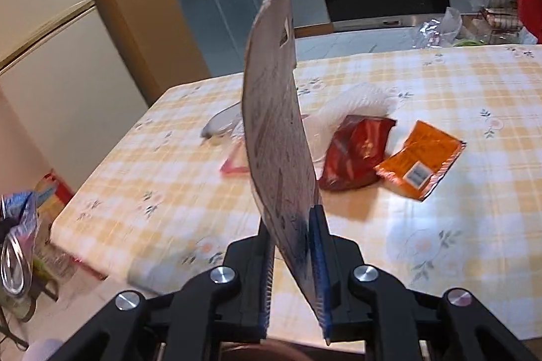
Should the camera pan right to bring the red snack bag located at (358,144) to the centre of the shot? -> yes
If this photo were mirrored left to right, would the red snack bag located at (358,144) end up on the right half? -> no
